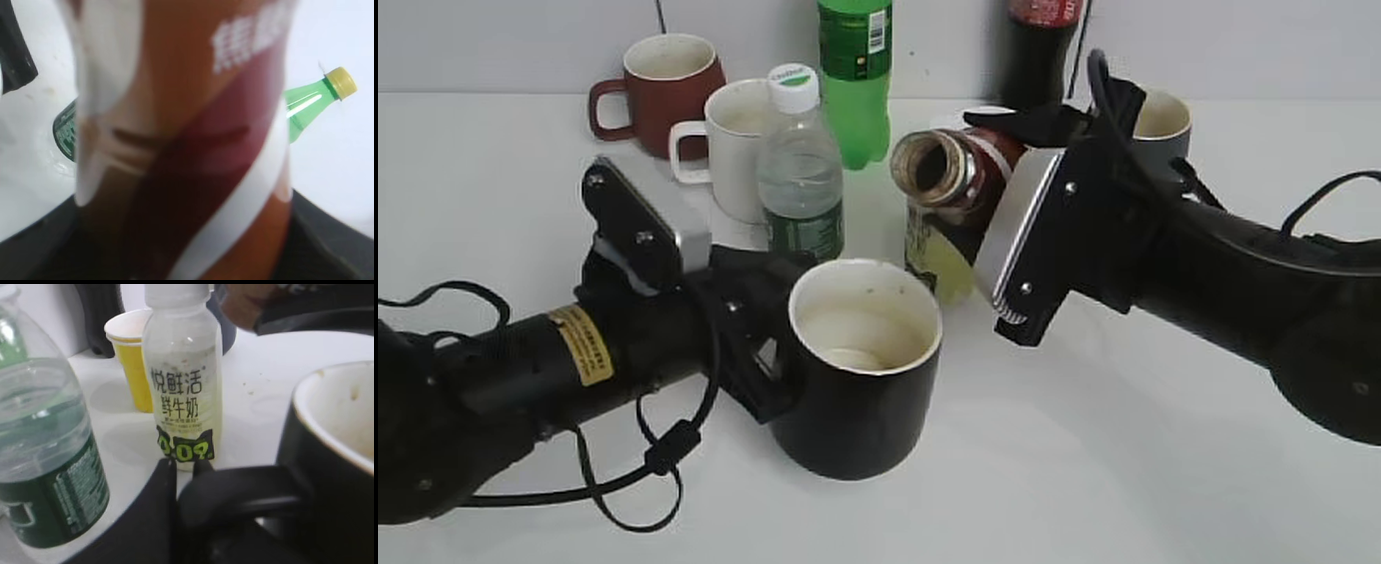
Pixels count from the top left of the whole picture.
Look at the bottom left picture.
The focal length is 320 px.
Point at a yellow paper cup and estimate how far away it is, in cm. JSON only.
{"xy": [135, 354], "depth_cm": 28.2}
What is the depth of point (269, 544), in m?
0.067
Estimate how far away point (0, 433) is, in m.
0.142
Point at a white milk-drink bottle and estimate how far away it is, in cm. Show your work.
Position in the image: (183, 368)
Endpoints: (144, 365), (220, 359)
Apparent span = sqrt((220 - 144)**2 + (365 - 359)**2) = 76 px
Physical span ~ 5.0 cm
Distance from the camera = focal length * physical span / apparent span = 320 * 5.0 / 76 = 21.1 cm
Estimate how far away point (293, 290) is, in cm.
12.6
